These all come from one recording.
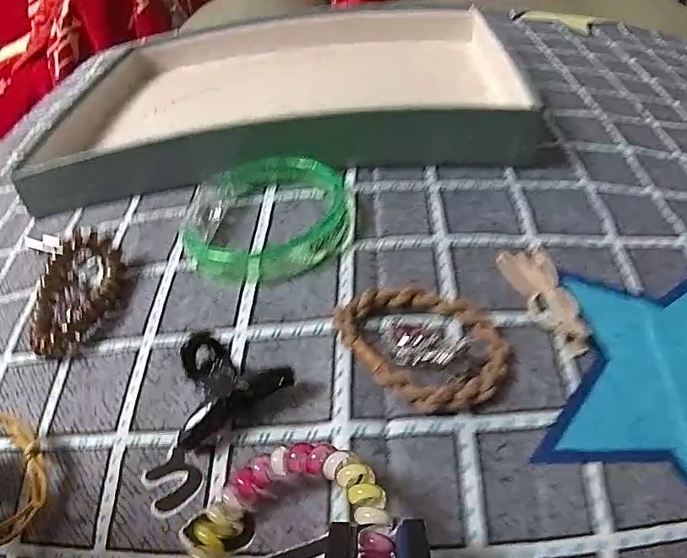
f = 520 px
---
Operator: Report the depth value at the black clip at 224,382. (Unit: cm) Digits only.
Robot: 15.7
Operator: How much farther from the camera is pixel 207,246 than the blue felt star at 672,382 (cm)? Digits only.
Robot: 5.5
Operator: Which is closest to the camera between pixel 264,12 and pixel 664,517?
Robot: pixel 664,517
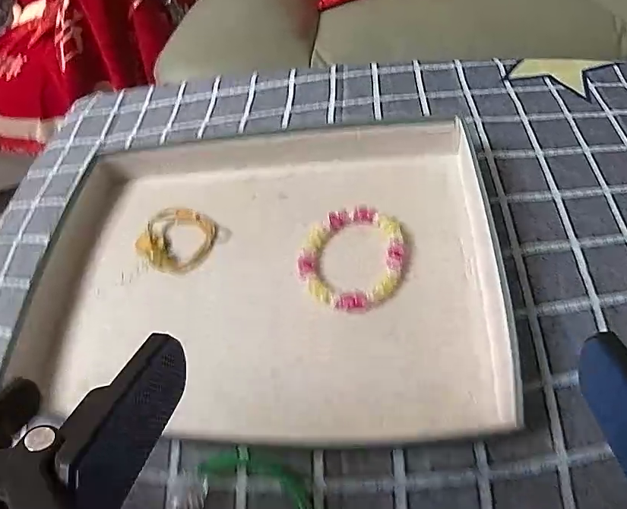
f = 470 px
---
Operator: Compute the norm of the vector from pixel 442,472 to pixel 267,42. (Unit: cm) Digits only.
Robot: 60.8
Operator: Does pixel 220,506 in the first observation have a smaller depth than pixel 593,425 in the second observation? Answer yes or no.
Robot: Yes
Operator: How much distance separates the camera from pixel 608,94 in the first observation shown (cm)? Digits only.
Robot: 32.6
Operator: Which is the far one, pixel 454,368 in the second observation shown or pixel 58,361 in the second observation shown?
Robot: pixel 58,361 in the second observation shown
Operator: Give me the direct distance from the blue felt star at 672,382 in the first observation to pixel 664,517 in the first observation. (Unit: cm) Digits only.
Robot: 5.2
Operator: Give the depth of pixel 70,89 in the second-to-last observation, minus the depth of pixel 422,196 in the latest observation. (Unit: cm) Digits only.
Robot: 15.3
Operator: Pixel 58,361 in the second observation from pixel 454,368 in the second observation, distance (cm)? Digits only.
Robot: 24.7
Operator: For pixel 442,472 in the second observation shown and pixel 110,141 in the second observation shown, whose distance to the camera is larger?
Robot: pixel 110,141 in the second observation shown
